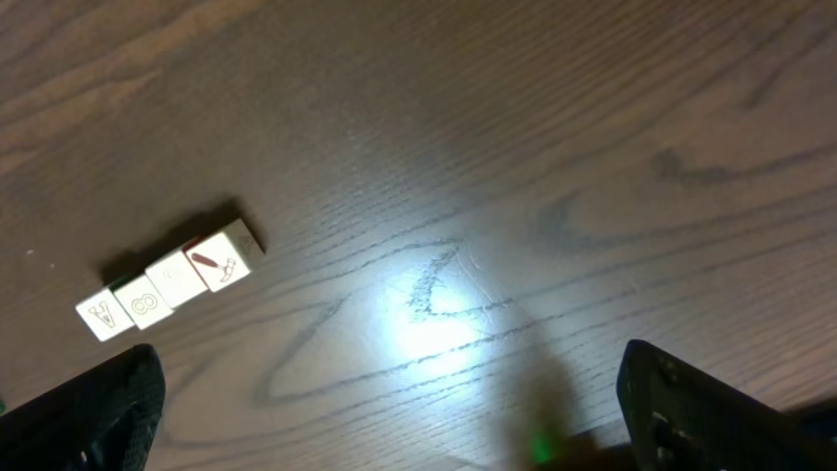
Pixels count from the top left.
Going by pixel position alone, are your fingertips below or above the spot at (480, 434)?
Above

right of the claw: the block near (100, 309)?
No

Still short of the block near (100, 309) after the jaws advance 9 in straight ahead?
No

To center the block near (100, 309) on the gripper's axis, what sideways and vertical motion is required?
7.2 in to the left / 4.2 in down

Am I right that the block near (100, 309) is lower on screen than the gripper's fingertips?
No

